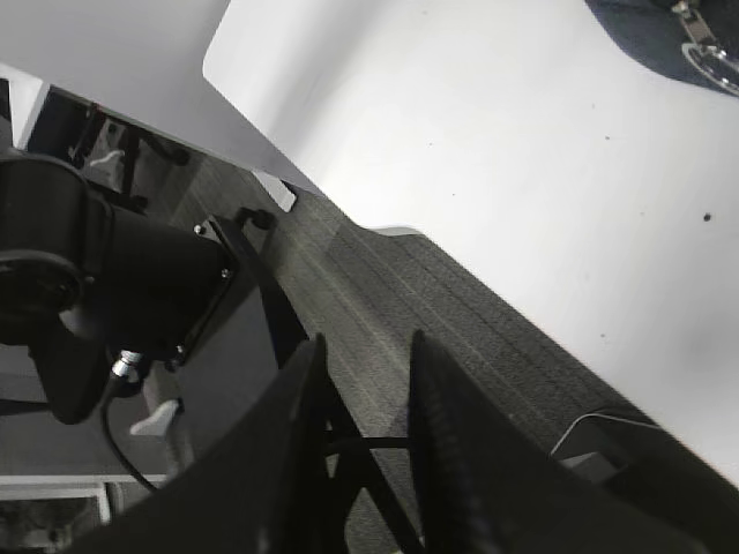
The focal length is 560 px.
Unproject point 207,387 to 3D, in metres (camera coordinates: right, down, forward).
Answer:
(-0.132, 0.105, 0.454)

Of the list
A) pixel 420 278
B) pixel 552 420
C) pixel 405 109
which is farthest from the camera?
pixel 420 278

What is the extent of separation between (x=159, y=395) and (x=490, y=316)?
65.33 inches

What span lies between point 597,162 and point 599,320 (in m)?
0.077

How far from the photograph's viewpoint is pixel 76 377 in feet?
4.744

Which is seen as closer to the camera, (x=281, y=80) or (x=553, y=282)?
(x=553, y=282)

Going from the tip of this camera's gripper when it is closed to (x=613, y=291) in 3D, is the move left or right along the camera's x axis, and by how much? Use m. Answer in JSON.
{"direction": "right", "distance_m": 0.109}

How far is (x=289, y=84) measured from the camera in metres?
0.536

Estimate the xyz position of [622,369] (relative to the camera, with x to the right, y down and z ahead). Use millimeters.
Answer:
(106, 48, 242)

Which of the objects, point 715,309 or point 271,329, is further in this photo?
point 271,329

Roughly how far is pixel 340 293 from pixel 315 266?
0.603 ft

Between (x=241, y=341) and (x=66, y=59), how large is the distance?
0.449 meters

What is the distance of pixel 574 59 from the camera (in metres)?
0.301

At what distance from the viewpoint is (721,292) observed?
22.2 centimetres

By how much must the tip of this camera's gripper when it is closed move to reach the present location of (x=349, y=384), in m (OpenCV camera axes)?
(-0.064, 0.339, 1.475)

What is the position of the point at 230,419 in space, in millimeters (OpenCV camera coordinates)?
(-109, 126, 438)

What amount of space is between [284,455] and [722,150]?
0.766ft

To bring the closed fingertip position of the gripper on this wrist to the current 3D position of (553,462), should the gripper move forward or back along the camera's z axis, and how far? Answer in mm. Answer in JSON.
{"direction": "back", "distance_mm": 47}

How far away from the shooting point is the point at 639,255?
0.818ft

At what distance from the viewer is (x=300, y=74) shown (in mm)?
525

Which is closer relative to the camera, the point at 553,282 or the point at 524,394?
the point at 553,282

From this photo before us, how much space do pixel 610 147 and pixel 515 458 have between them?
0.766 feet

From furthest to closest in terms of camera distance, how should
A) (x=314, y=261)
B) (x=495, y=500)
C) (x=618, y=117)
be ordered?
1. (x=314, y=261)
2. (x=618, y=117)
3. (x=495, y=500)

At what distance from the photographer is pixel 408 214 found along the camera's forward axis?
367 mm

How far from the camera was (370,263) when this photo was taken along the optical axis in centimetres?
164.4

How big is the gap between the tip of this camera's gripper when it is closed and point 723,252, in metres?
0.176

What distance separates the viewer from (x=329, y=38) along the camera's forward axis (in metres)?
0.502
